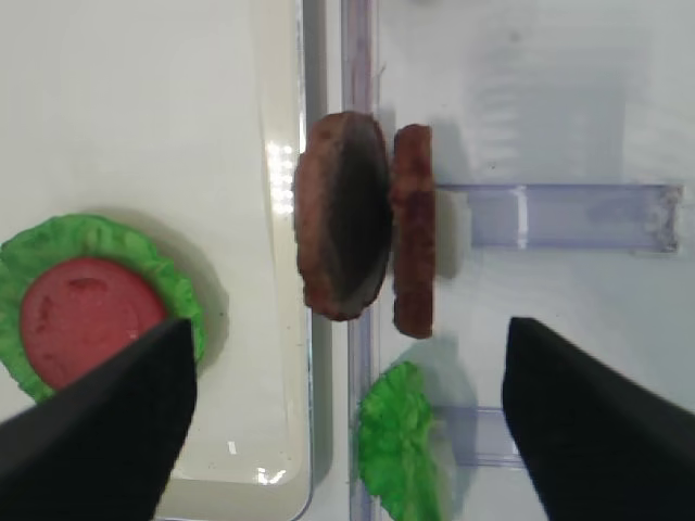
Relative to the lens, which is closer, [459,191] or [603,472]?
[603,472]

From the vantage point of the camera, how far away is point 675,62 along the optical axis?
25.3cm

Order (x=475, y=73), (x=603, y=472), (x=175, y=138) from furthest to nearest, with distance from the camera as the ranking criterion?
(x=175, y=138) > (x=475, y=73) > (x=603, y=472)

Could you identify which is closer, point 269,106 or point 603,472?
point 603,472

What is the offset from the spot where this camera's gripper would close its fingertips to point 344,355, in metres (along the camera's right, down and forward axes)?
(-0.003, 0.037, 0.174)

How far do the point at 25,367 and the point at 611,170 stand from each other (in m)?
0.32

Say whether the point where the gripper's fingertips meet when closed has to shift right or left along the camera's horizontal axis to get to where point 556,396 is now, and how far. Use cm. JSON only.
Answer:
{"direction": "right", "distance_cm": 3.7}

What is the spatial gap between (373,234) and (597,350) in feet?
0.46

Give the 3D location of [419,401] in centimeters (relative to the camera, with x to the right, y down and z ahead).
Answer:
(3.2, 7.3, 24.5)

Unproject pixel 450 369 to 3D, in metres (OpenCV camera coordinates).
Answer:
(0.055, 0.069, 0.293)

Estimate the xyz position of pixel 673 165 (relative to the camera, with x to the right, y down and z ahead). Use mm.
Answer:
(158, -38, 262)

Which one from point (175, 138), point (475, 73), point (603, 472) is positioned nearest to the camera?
point (603, 472)

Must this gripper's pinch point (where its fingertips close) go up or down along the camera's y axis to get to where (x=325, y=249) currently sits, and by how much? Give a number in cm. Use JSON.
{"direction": "up", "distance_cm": 2.3}

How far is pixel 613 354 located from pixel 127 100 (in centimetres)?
29.0

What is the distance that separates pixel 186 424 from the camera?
4.59 inches

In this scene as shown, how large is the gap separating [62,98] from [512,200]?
0.24m

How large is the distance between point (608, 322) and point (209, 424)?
230 mm

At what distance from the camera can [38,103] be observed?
0.945ft

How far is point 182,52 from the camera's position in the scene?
0.902 ft

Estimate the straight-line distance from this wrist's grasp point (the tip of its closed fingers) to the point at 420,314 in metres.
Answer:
0.08

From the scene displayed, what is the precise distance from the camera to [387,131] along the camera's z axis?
27.3 cm

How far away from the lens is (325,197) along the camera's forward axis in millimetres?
196

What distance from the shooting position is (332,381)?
300mm

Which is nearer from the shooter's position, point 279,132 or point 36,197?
point 279,132

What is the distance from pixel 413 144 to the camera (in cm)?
20.1

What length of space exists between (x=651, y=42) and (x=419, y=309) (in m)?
0.17

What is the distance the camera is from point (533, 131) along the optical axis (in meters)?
0.27
